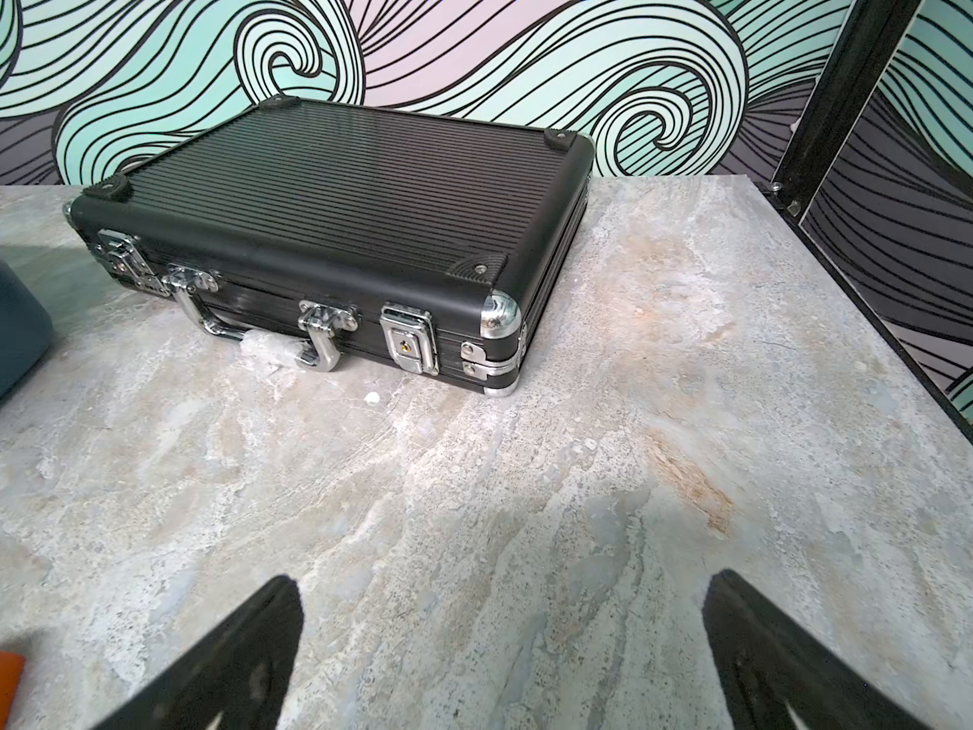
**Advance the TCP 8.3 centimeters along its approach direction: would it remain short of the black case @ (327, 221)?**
Yes

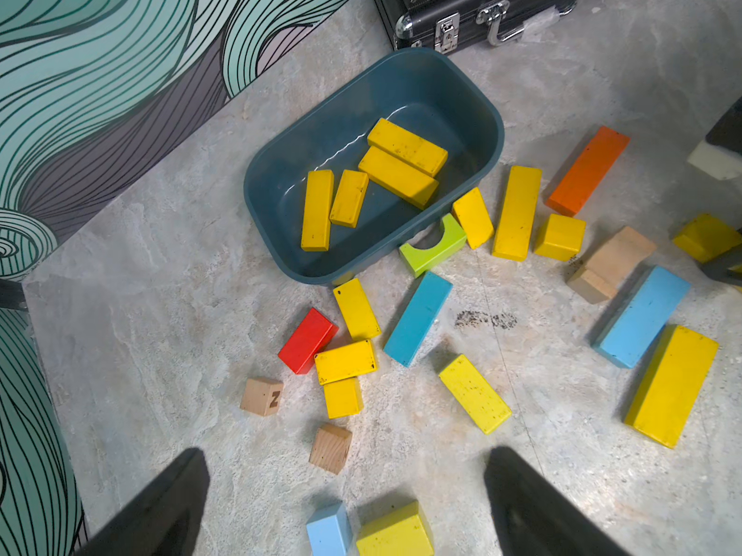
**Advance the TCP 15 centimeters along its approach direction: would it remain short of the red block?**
Yes

